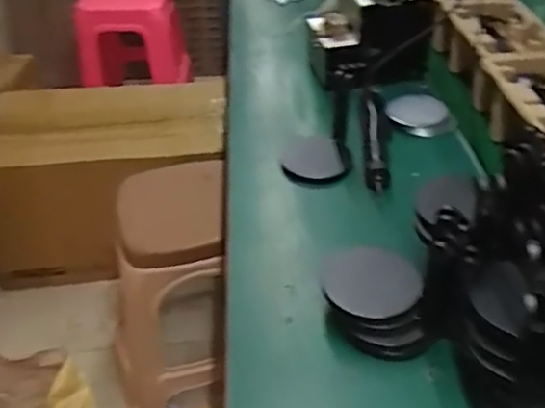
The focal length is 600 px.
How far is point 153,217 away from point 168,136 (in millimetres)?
306

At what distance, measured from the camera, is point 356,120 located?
2.867 feet

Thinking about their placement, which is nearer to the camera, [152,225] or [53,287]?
[152,225]

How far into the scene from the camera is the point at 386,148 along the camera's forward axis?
2.654 feet

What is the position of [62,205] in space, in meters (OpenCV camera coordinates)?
(-0.507, 0.001, 1.490)

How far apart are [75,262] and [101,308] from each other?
0.139m

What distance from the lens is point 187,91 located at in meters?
1.621

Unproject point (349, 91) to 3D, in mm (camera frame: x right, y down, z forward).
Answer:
(122, -179, 935)

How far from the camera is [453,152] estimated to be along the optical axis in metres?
0.849

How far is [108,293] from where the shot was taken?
1.646m

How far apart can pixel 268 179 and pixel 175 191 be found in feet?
1.663

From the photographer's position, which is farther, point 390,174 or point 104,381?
point 104,381

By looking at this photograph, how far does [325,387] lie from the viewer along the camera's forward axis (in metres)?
0.613

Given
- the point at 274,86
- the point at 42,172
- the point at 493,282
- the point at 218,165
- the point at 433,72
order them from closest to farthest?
the point at 493,282
the point at 433,72
the point at 274,86
the point at 218,165
the point at 42,172

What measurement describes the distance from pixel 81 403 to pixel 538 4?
153.2 centimetres

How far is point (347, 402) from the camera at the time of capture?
59.6 cm

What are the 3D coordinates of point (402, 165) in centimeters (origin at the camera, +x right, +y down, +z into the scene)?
(17.8, -5.2, 80.0)

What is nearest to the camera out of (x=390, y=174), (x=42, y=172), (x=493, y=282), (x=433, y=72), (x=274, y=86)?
(x=493, y=282)

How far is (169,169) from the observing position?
4.371 ft

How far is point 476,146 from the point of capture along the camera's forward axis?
0.853m

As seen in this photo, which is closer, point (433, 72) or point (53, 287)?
point (433, 72)

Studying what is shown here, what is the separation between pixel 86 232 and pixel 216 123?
0.426 metres

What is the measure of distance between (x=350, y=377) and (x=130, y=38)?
192.1cm
